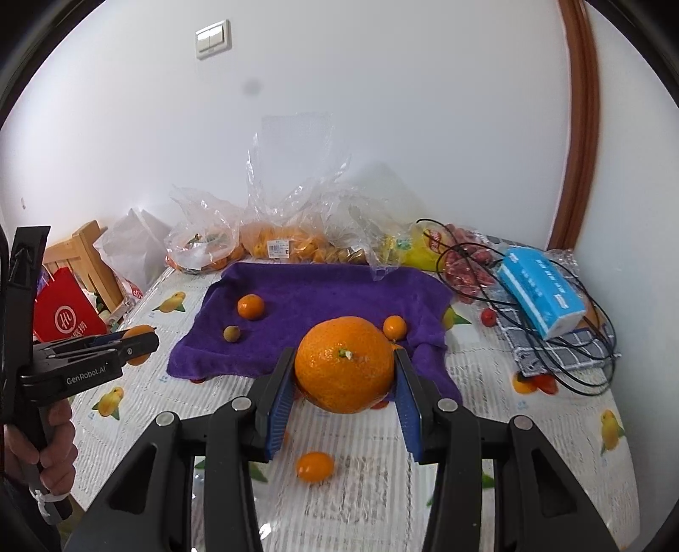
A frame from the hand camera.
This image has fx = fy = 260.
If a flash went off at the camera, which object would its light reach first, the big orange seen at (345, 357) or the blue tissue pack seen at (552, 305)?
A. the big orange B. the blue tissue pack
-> A.
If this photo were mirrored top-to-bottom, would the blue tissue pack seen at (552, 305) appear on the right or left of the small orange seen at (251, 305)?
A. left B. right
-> B.
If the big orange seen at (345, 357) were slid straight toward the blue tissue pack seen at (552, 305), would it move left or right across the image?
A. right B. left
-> A.
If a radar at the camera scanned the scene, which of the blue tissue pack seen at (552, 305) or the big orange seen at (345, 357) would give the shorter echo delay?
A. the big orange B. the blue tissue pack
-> A.
